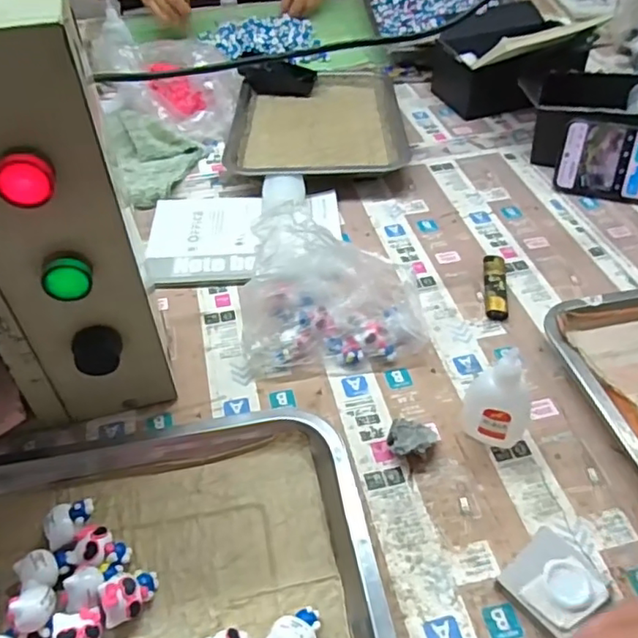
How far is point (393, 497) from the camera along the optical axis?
400 millimetres

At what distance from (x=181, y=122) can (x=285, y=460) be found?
492 mm

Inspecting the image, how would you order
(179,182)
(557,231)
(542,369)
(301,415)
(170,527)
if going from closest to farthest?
(170,527)
(301,415)
(542,369)
(557,231)
(179,182)

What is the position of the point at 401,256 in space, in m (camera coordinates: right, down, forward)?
(0.081, -0.062, 0.580)

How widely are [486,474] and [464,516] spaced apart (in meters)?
0.04

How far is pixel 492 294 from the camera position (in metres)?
0.52

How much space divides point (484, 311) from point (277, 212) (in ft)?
0.67

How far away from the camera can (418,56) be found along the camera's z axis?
852 mm

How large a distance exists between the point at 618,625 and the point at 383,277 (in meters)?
0.30

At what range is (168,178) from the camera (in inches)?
26.17

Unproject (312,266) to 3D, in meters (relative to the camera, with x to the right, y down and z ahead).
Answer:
(-0.005, -0.042, 0.466)

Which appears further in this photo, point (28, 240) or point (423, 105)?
point (423, 105)

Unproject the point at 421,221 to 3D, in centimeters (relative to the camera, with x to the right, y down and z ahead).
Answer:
(10.9, -10.3, 62.0)

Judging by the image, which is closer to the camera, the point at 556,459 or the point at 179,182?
the point at 556,459

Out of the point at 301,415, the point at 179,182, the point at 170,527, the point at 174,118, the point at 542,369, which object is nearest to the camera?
the point at 170,527

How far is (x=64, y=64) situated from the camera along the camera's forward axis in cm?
27.7

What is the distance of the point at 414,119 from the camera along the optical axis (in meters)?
0.77

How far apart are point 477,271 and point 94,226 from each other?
0.36 meters

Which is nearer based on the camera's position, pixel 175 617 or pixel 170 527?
pixel 175 617

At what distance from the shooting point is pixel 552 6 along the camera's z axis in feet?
3.08

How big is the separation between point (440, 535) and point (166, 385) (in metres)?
0.22

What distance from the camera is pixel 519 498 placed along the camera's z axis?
1.305 feet

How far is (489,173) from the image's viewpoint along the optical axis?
67.9 cm
